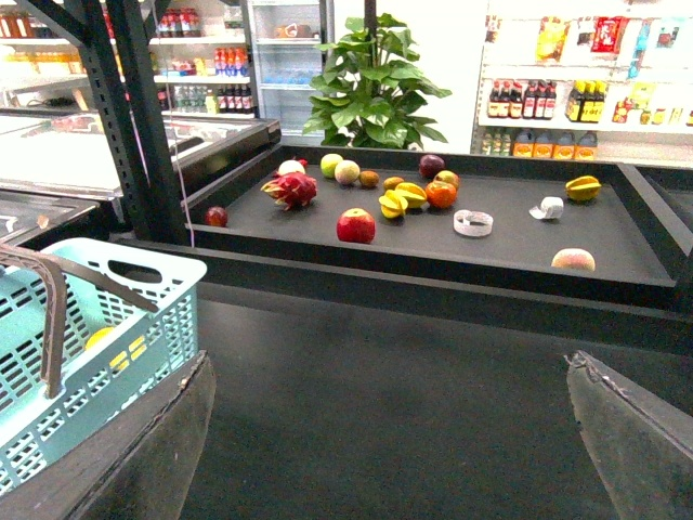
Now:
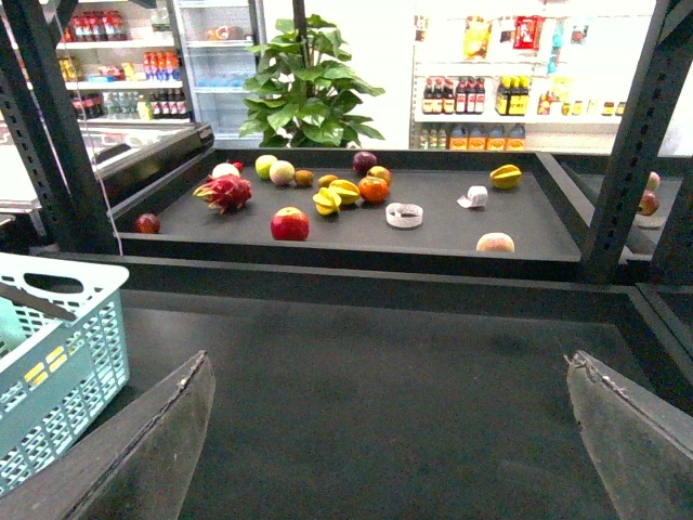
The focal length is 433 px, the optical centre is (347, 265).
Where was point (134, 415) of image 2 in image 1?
on the gripper
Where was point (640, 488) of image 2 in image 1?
on the gripper
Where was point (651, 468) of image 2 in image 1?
on the gripper
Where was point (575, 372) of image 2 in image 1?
on the gripper
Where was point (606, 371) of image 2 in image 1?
on the gripper
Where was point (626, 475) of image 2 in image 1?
on the gripper
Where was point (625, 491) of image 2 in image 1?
on the gripper
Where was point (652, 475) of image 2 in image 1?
on the gripper
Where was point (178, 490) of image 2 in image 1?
on the gripper
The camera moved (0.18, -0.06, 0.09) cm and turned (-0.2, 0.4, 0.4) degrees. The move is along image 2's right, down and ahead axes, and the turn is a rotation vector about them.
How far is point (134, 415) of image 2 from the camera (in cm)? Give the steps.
Match in image 1: it moves with the camera, so can't triangulate
Estimated depth ≈ 7.6 cm
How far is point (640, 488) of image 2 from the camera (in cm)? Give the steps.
Match in image 1: it moves with the camera, so can't triangulate
Estimated depth ≈ 7.8 cm
